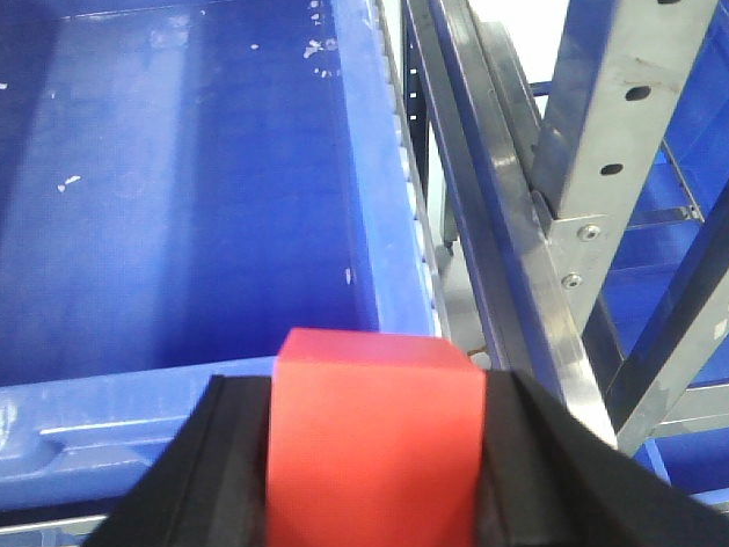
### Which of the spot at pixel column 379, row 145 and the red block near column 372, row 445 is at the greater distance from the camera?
spot at pixel column 379, row 145

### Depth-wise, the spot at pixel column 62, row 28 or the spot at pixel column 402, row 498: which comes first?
spot at pixel column 402, row 498

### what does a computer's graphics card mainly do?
renders images for the display

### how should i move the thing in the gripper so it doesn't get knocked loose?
keep a steady grip and move it slowly, staying clear of the bin's rim and the metal rails.

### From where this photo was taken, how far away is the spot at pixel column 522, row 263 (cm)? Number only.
36.0

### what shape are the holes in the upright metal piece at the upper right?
rounded ovals

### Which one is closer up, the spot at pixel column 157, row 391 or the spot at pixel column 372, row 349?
spot at pixel column 372, row 349

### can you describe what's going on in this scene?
a dark gripper is at the bottom of the view with a bright red, blocky object between its fingers. behind it there's a blue bin with a few scuffs on it, next to some metal rails and frame pieces. more blue surfaces show through on the right.

